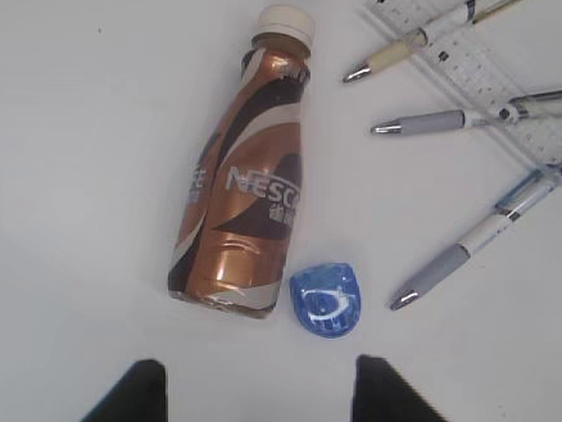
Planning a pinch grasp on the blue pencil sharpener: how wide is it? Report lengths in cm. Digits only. 3.8
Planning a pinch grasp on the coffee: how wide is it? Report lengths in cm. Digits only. 5.2
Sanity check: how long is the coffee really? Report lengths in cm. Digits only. 16.4
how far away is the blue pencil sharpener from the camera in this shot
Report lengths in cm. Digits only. 34.7
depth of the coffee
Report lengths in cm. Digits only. 30.7
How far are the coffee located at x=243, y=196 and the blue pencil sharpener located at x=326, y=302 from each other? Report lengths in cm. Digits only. 8.2
